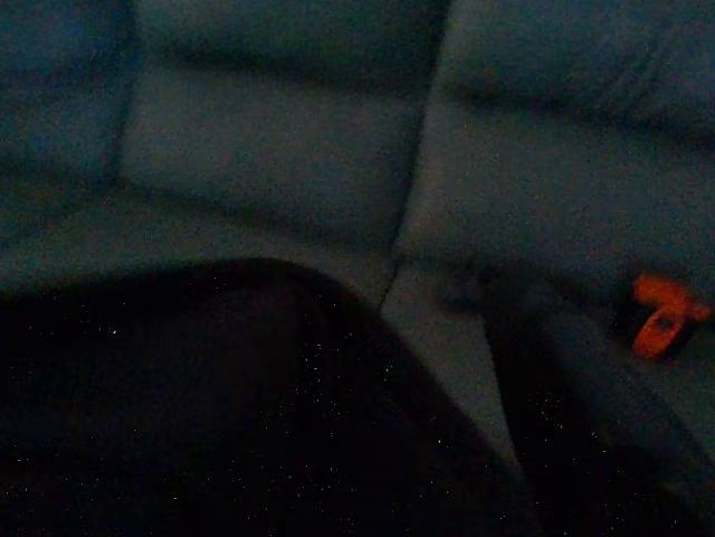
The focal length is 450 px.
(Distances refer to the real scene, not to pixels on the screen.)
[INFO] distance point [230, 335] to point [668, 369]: 60.9 cm
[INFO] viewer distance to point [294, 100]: 67.6 cm
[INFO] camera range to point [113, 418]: 7.8 cm
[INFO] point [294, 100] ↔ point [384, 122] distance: 14.3 cm
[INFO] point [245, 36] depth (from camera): 65.9 cm
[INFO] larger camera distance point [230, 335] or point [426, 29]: Point [426, 29]
